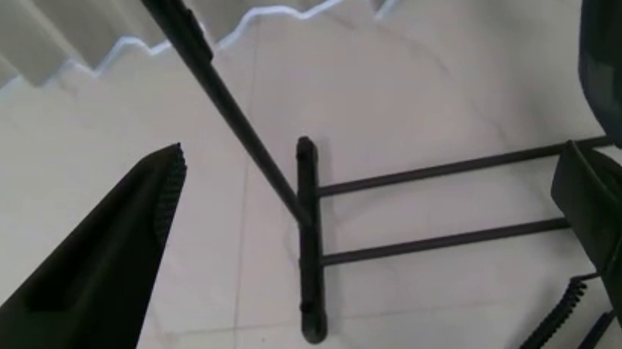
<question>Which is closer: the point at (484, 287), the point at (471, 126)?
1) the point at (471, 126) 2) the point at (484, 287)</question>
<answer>2) the point at (484, 287)</answer>
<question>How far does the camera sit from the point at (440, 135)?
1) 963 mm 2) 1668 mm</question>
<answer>1) 963 mm</answer>
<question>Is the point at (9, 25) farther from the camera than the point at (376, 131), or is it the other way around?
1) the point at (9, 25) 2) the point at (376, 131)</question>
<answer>1) the point at (9, 25)</answer>
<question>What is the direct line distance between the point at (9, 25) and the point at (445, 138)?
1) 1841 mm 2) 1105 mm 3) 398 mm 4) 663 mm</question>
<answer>2) 1105 mm</answer>
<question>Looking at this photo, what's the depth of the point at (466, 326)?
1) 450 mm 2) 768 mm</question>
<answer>2) 768 mm</answer>
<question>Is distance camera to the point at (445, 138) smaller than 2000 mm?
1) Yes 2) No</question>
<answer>1) Yes</answer>
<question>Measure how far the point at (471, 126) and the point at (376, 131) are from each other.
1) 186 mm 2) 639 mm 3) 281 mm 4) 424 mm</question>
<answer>1) 186 mm</answer>
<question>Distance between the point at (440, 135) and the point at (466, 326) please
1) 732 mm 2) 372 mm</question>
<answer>2) 372 mm</answer>
